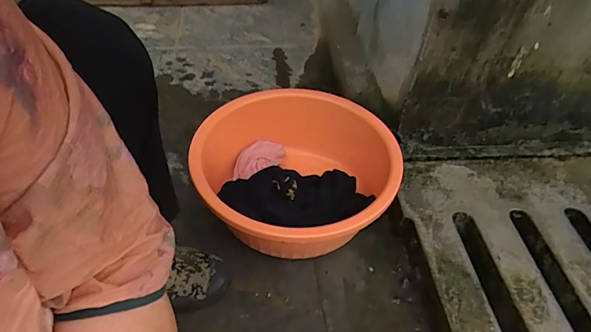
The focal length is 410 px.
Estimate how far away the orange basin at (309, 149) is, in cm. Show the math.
Edges: (188, 170), (402, 170)
True span: about 38.0 cm
Span in the image = 402 - 188 = 214 px
Distance = focal length * true span / span in the image = 410 * 38.0 / 214 = 72.8 cm
